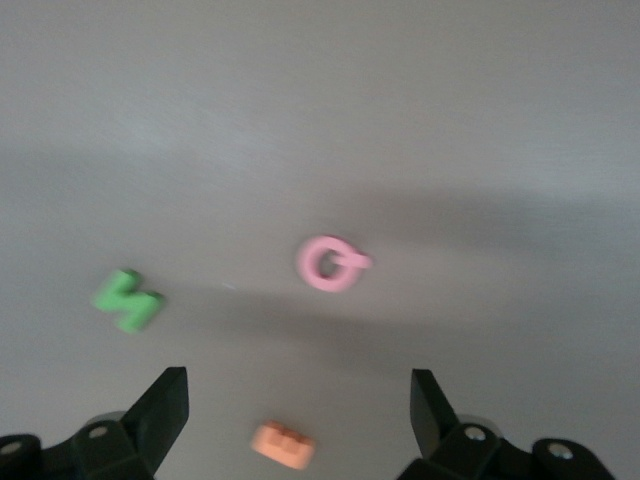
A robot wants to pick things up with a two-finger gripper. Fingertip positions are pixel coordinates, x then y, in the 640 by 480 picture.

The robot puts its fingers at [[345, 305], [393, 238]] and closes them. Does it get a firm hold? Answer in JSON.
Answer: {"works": false, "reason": "slips"}

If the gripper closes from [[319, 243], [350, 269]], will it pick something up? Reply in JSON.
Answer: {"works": false, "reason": "too_narrow"}

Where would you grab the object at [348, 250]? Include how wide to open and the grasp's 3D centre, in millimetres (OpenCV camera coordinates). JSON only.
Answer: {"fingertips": [[285, 248], [383, 273]], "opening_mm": 61, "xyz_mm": [7, 10, 233]}

